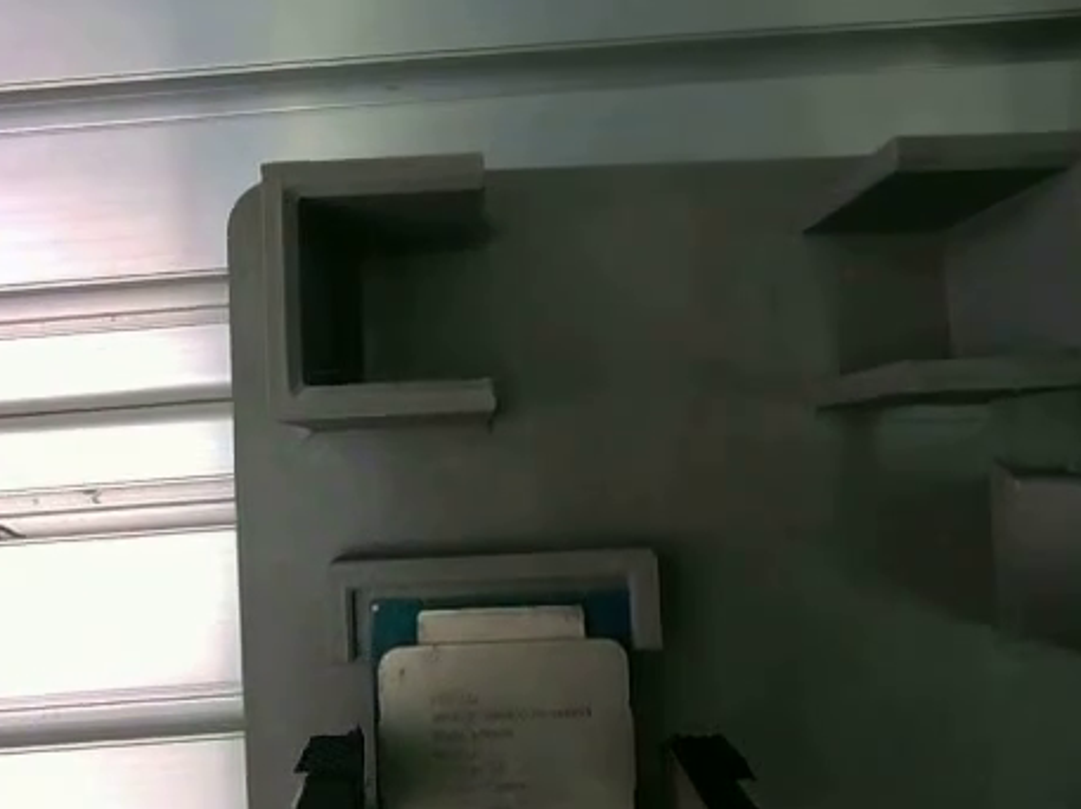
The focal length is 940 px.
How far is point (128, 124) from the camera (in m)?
0.183
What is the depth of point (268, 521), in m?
0.174
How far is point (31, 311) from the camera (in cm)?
18.4
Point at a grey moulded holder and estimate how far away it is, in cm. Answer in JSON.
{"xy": [968, 249], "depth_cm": 16.6}
